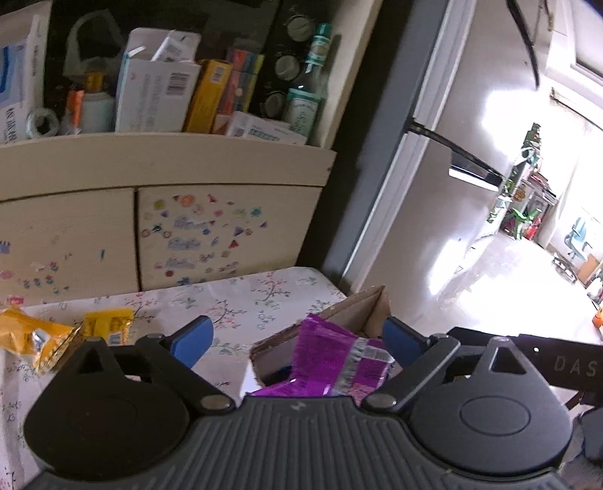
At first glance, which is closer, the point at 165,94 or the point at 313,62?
the point at 165,94

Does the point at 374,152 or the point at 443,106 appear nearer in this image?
the point at 443,106

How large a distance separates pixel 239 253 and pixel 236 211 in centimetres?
7.1

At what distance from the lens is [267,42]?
0.308 metres

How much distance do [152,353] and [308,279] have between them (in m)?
0.384

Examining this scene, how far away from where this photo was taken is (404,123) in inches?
14.72

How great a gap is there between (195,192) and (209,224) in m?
0.050

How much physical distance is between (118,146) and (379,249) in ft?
1.259

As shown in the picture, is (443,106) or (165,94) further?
(443,106)

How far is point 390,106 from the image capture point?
385 mm

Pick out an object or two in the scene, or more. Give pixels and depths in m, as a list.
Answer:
- purple packet [332,362]: 0.181 m
- floral-cloth table [241,298]: 0.382 m
- bottle [307,94]: 0.350 m
- cream cabinet [158,162]: 0.259 m

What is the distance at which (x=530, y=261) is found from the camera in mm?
2432

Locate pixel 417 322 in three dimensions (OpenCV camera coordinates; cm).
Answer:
(41.5, 24.0, 89.6)

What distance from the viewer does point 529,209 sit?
9.437 ft

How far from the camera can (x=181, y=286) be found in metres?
0.366

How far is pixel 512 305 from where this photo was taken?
159.9cm

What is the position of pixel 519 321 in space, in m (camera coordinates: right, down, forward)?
(1.545, 0.474, 1.457)

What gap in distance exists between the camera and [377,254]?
1.430 feet
